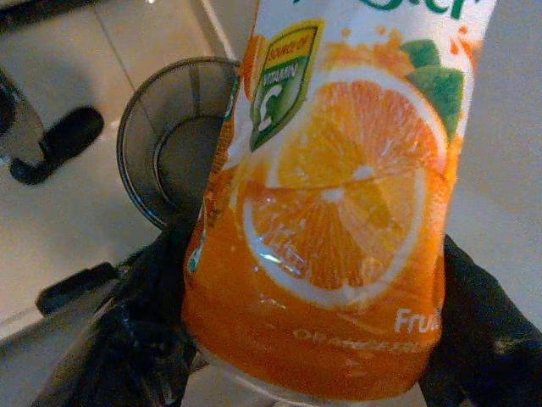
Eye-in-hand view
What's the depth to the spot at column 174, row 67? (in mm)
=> 471 millimeters
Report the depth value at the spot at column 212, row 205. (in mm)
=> 66 millimeters
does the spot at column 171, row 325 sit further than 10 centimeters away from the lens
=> nope
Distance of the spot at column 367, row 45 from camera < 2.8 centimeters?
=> nope
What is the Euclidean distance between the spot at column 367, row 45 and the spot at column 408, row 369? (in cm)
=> 6 centimeters
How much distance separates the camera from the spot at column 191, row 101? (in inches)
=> 23 inches
